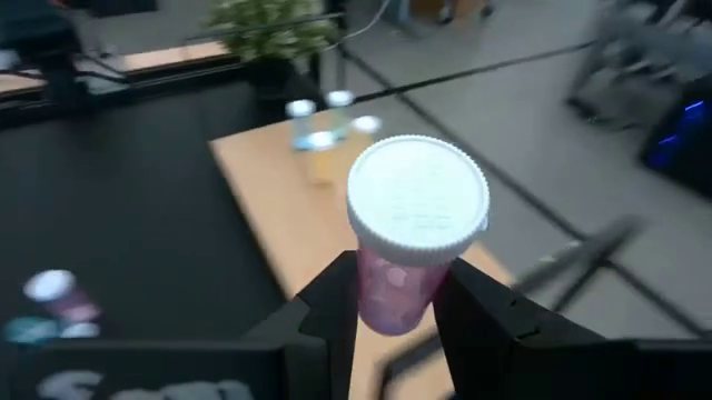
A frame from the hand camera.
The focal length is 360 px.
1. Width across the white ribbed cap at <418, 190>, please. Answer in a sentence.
It's about 2.6 centimeters across.
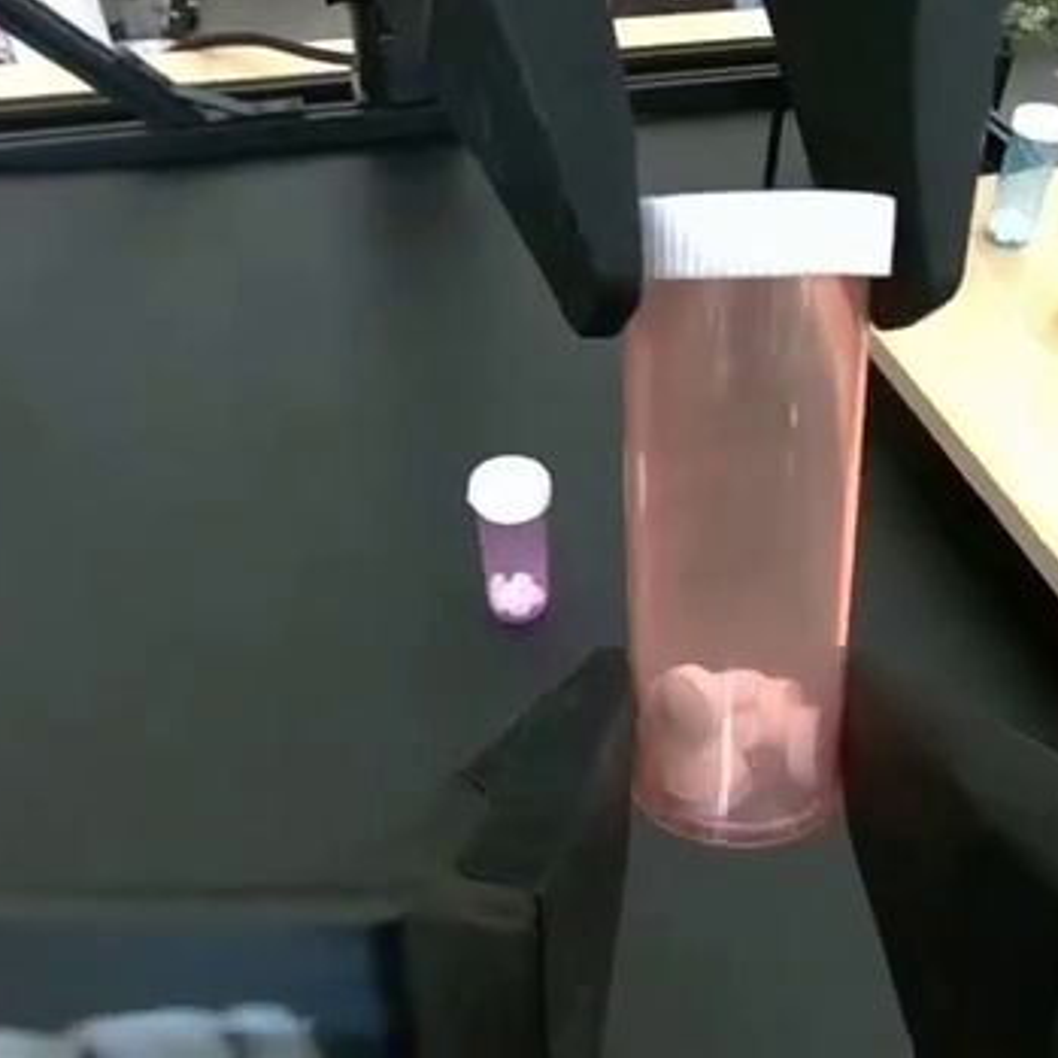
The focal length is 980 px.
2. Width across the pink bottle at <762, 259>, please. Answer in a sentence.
It's about 2.2 centimeters across.
